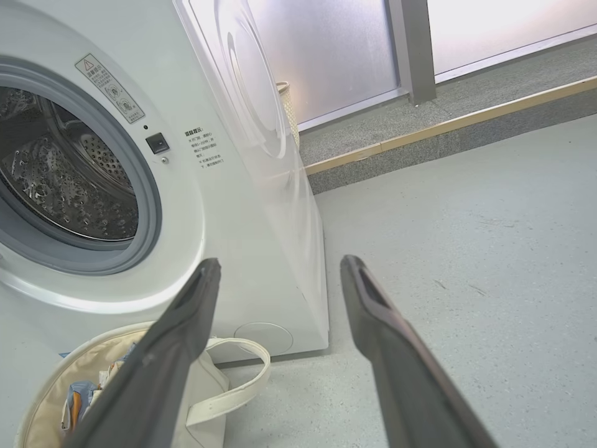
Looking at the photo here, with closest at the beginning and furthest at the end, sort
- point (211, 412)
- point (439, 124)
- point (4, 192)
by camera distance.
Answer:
point (211, 412) → point (4, 192) → point (439, 124)

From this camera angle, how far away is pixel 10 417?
70.5cm

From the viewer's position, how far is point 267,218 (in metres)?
0.42

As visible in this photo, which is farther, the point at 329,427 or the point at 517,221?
the point at 517,221

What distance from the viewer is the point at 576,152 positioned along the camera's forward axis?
33.87 inches

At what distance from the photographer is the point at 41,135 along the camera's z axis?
2.130 ft

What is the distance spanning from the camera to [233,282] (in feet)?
1.61

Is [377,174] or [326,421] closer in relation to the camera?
[326,421]

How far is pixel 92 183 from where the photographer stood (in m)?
0.75

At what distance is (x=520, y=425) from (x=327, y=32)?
127.8cm

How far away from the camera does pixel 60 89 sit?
1.088ft

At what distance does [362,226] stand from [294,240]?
424 mm

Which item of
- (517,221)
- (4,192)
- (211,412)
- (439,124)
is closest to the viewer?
(211,412)

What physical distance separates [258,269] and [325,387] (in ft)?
0.88

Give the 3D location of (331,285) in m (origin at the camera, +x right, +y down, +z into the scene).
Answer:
(0.078, 0.151, 0.760)

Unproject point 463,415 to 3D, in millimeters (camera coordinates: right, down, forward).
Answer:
(32, 37, 61)

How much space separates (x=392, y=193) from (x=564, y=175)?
16.96 inches

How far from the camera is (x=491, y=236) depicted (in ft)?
2.39

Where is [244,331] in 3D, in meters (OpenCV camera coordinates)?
(-0.101, 0.200, 0.566)

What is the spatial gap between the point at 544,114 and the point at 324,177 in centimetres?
70.7

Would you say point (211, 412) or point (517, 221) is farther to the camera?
point (517, 221)

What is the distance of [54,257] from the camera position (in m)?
0.50

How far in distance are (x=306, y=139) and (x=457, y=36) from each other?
0.67 m
